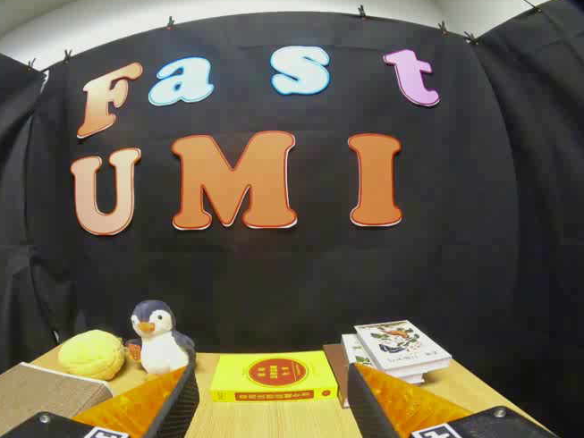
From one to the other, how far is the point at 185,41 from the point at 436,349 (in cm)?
130.5

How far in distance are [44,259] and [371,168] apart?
1206 millimetres

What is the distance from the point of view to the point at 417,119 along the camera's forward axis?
0.847 m

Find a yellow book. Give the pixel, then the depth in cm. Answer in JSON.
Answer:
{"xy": [274, 376], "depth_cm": 50.2}

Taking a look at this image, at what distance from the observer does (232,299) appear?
806 millimetres

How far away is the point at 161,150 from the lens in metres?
0.823

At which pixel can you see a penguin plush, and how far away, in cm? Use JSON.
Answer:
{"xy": [161, 338], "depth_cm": 53.3}

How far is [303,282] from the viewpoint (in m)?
0.814

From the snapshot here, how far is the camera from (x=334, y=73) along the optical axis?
0.843m

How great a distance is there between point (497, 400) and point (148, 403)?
24.31 inches

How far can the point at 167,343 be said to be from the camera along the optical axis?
1.741ft

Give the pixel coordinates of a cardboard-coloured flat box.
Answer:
(16, 402)

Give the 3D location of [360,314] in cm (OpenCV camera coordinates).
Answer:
(20.9, 31.9, 81.3)

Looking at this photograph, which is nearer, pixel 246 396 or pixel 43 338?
pixel 246 396

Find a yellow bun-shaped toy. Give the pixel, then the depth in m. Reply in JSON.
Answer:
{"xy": [93, 353], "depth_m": 0.459}

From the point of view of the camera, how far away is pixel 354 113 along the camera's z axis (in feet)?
2.755

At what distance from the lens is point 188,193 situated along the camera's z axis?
0.809 meters

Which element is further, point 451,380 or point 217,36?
point 217,36

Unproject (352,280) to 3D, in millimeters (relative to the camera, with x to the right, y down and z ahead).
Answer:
(178, 200, 820)

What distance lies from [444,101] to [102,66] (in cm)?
130.1

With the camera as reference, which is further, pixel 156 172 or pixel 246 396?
pixel 156 172
